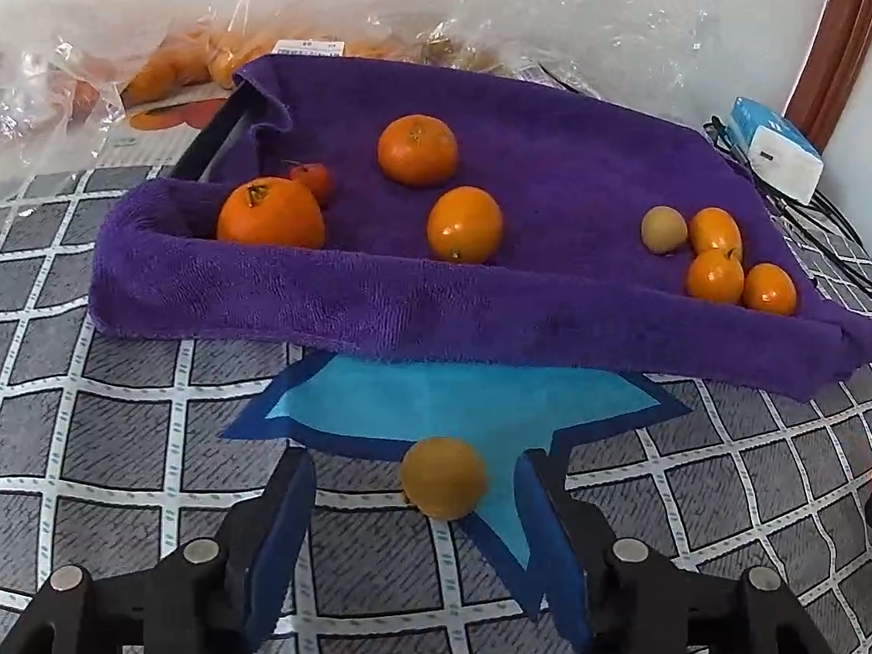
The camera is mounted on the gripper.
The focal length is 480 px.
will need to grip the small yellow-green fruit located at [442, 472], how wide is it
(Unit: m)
0.024 m
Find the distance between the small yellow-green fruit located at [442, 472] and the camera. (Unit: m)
0.129 m
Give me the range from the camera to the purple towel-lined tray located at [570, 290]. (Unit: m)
0.157 m
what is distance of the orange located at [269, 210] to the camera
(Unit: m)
0.160 m
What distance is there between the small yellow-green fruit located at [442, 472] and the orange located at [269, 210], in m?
0.106 m
